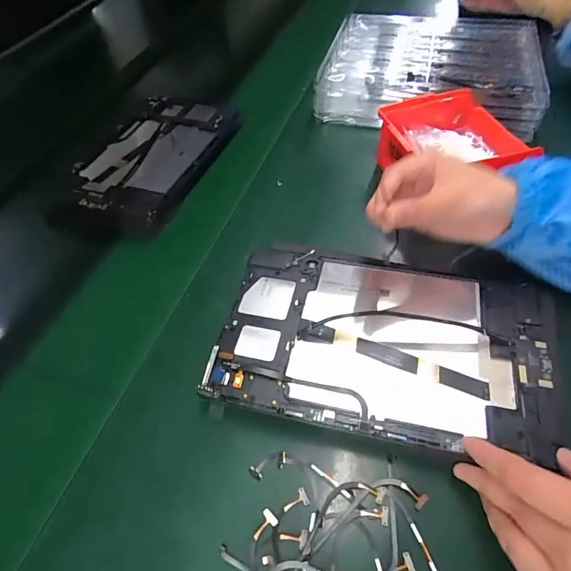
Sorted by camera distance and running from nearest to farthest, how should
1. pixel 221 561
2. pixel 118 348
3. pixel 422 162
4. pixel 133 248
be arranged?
pixel 221 561 < pixel 422 162 < pixel 118 348 < pixel 133 248

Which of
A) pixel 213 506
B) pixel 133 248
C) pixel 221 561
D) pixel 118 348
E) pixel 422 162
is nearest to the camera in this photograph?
pixel 221 561

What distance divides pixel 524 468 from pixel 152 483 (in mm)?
249

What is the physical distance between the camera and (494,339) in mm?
301

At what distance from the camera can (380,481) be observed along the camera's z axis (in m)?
0.27

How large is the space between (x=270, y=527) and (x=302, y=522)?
0.83 inches

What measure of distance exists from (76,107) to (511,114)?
2.685 feet

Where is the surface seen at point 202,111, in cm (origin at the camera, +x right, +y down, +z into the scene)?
(-11.6, -24.5, 56.1)

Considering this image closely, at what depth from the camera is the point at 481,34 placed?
0.57 metres

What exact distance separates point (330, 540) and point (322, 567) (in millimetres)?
15

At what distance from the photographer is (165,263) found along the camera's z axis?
0.43m

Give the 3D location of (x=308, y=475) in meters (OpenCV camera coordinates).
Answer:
(0.016, 0.132, 0.277)

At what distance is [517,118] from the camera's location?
471 mm

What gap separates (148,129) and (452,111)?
0.39 metres

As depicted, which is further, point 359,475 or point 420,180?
point 420,180

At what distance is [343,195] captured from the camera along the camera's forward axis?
474mm

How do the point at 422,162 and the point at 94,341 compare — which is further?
the point at 94,341

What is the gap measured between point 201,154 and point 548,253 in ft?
1.28

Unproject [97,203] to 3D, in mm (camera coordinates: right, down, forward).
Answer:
(-211, -92, 447)

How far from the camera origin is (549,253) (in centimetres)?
30.4

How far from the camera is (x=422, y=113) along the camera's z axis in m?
0.46

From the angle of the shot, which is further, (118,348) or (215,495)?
(118,348)

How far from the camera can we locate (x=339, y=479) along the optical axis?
0.27 metres
